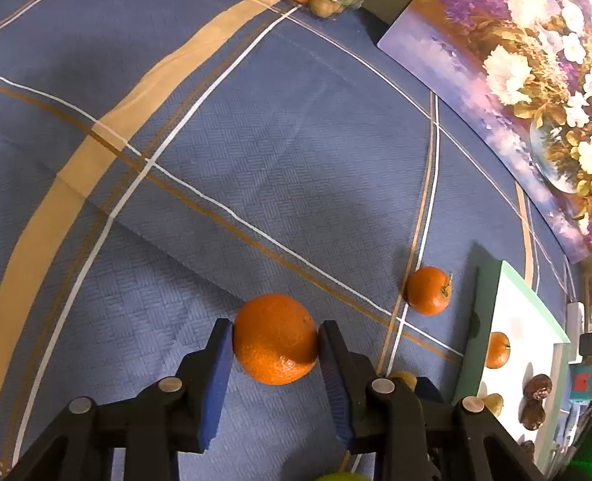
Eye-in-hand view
Can you measure the tray at (517,295) to the loose tangerine at (428,290) (cm)? Just the number.
18.1
Which is closer to the camera if you compare the tray at (517,295) and the spot at (337,169)?
spot at (337,169)
Given the spot at (289,117) and the spot at (177,315), return the one farther from the camera.
spot at (289,117)
distance the spot at (290,49) and the spot at (514,365)
Answer in cm. Just the number.
40.4
